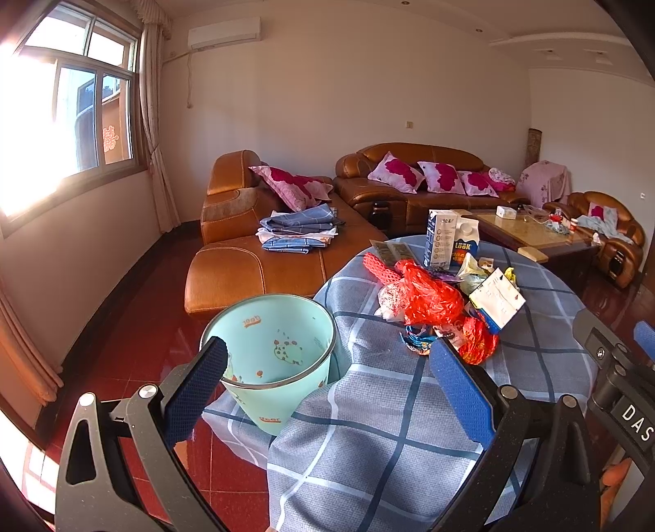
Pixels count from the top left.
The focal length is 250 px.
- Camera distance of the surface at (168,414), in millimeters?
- approximately 60 millimetres
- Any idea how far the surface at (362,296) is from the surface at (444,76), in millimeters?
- approximately 3498 millimetres
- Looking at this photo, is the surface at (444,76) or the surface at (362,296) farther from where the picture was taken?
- the surface at (444,76)
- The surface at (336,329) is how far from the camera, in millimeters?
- approximately 388 millimetres
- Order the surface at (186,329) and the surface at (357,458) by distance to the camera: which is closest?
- the surface at (357,458)
